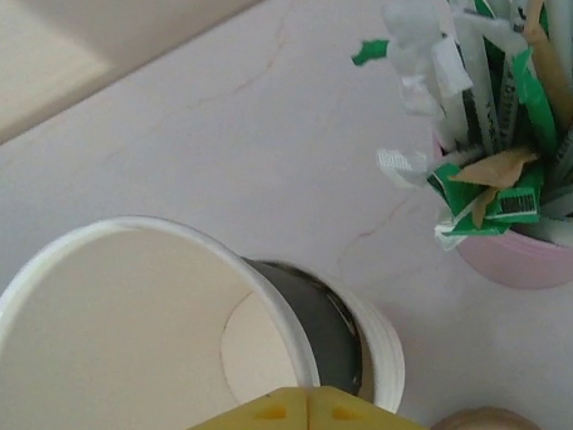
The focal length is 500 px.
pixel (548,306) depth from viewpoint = 31.4cm
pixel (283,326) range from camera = 9.6cm
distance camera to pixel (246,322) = 18.4cm
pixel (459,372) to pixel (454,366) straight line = 0.5cm
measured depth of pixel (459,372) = 32.3cm
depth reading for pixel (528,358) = 31.0cm
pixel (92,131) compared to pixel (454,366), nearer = pixel (454,366)
